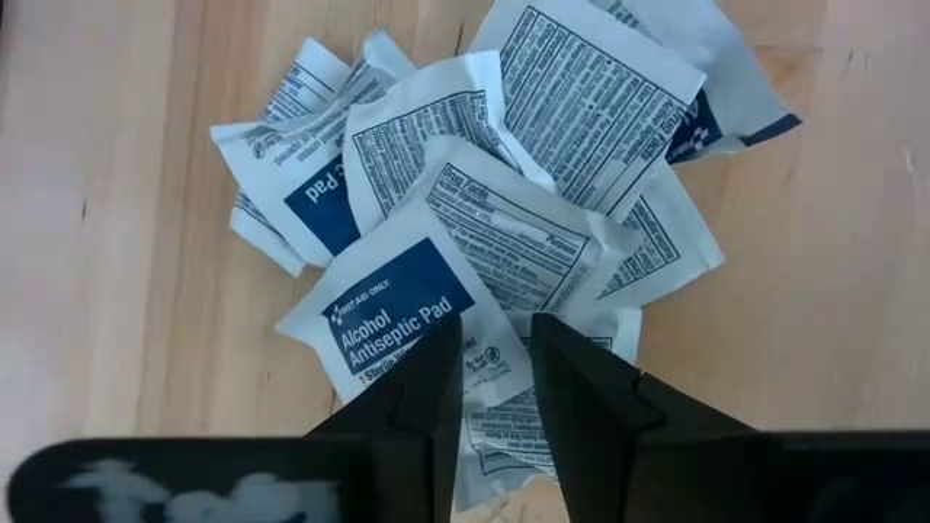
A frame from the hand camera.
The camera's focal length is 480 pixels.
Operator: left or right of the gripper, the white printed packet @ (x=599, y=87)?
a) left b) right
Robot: b
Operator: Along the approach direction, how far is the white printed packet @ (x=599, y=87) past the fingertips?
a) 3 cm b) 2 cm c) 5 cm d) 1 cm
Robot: d
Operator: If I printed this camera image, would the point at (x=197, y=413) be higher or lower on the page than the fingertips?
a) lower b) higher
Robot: a
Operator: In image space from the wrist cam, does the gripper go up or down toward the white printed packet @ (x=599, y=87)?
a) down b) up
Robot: b
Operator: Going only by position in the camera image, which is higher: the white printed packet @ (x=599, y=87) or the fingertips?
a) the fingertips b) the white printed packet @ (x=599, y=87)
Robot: b
